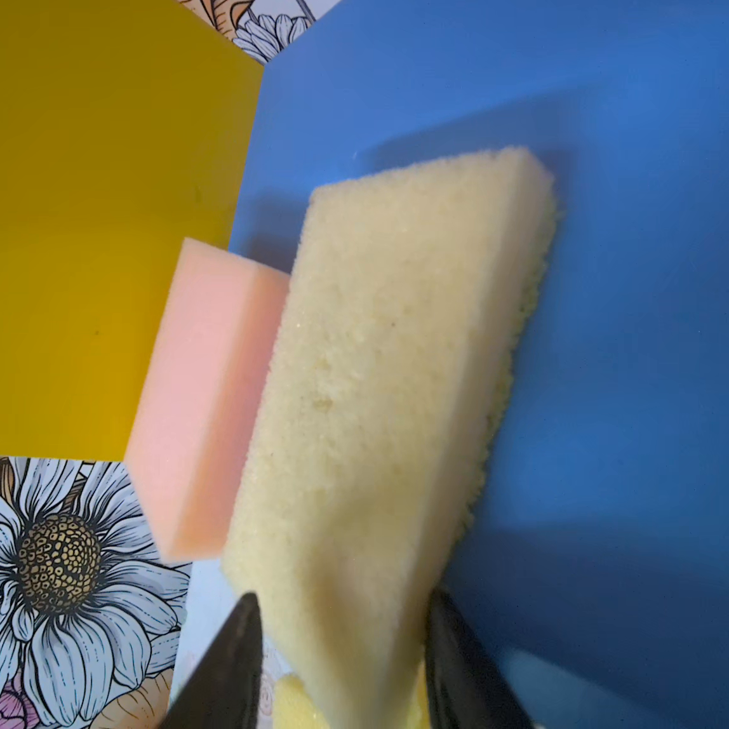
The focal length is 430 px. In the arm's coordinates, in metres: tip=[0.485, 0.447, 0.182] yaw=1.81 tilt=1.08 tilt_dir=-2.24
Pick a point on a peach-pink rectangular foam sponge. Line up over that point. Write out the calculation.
Peach-pink rectangular foam sponge: pixel (211, 354)
Spot straight below the gripper: (337, 615)
Gap right in the image ≈ -0.056 m
Gap up in the image ≈ 0.069 m
Image right, in the arm's axes = (cos(yaw), sin(yaw)) = (cos(1.81), sin(1.81)) = (-0.237, 0.972)
Image up, in the arm's axes = (-sin(yaw), cos(yaw)) = (-0.972, -0.237)
Move = gap right · image right + gap up · image up = -0.056 · (-0.237, 0.972) + 0.069 · (-0.972, -0.237) = (-0.054, -0.071) m
Goal = tip + move = (0.485, 0.447) + (-0.054, -0.071) = (0.431, 0.376) m
Distance to move = √((-0.054)² + (-0.071)²) = 0.089 m
Lined up to begin with (within 0.02 m)? 0.089 ≥ 0.02, so no
